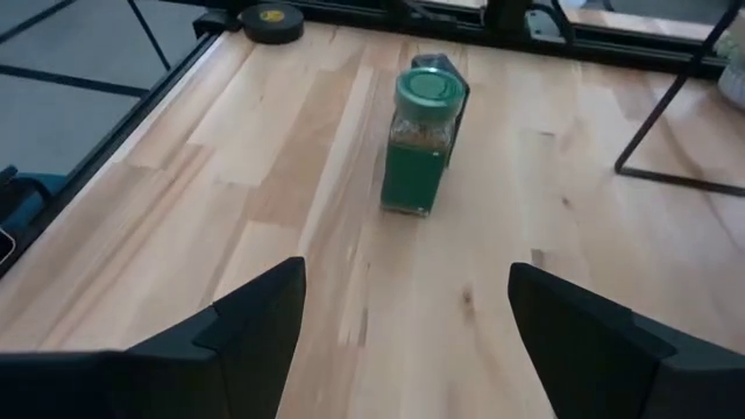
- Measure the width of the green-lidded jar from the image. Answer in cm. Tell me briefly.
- About 4.5 centimeters, judging by the image.
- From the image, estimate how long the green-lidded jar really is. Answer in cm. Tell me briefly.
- 13.5 centimeters.
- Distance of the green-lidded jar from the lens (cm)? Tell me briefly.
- About 25.0 centimeters.
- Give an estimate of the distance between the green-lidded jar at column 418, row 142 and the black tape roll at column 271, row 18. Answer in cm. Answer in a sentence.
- The distance is about 34.4 centimeters.
